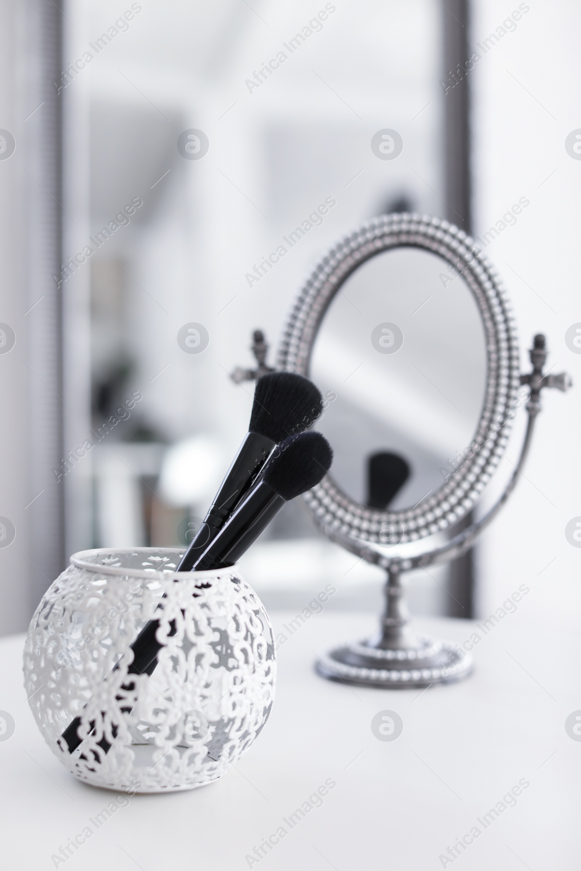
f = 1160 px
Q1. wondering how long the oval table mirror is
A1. Probably 25.5 cm.

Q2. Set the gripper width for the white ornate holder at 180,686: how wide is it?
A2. roughly 9.8 cm

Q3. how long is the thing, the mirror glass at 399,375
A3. 14.4 cm or so.

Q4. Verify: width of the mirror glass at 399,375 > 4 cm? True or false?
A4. true

